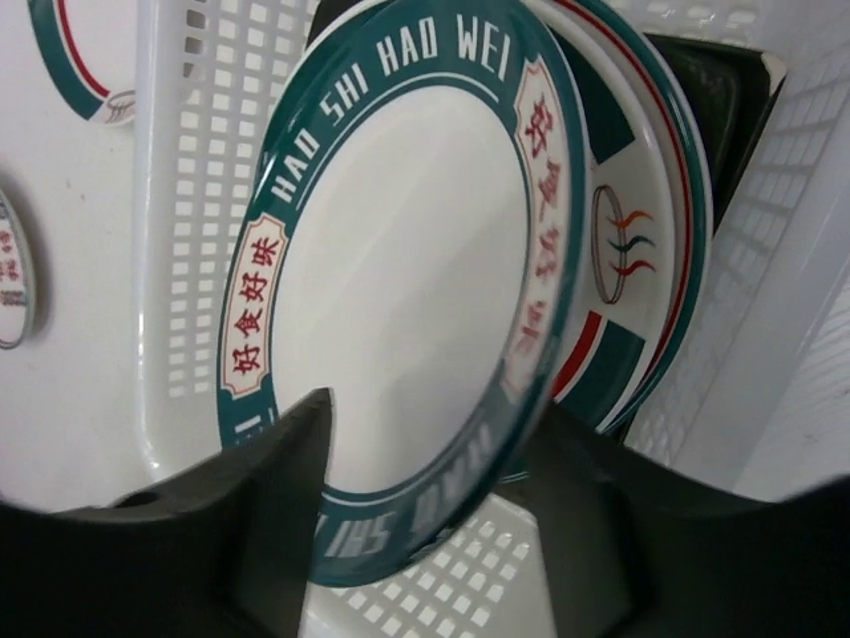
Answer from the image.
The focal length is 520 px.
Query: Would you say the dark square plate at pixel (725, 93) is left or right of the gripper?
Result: Right.
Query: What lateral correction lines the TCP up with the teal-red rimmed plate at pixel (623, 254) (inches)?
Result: Right 2.4in.
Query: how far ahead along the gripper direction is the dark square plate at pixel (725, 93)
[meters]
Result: 0.084m.
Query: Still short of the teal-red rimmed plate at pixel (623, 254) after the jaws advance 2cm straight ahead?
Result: Yes.
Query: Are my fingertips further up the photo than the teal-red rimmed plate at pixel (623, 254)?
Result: No.
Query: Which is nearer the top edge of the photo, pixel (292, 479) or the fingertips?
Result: The fingertips.
